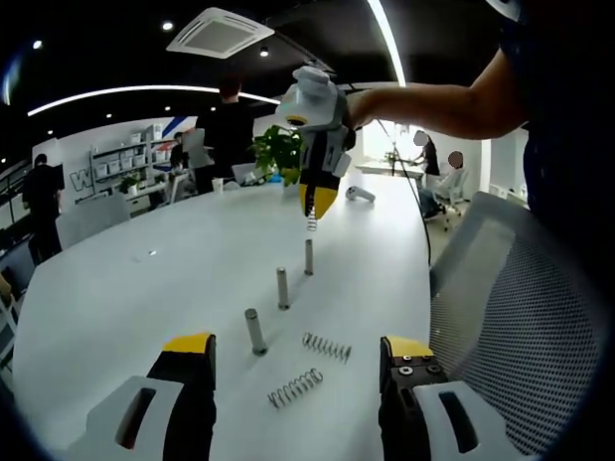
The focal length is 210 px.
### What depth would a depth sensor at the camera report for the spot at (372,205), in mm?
The spot at (372,205) sits about 778 mm away.

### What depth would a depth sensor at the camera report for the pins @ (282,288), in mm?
The pins @ (282,288) sits about 253 mm away.

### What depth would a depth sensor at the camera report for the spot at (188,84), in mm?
The spot at (188,84) sits about 3199 mm away.

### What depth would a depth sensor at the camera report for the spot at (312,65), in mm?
The spot at (312,65) sits about 3530 mm away.

